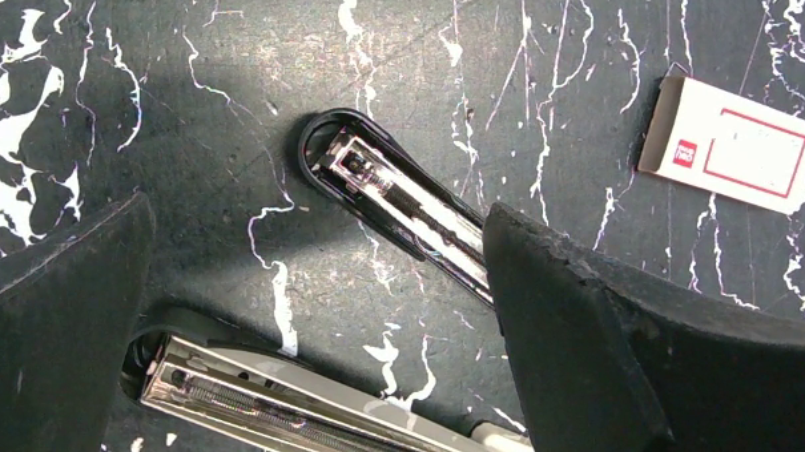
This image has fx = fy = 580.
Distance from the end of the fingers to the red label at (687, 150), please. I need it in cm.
16.1 cm.

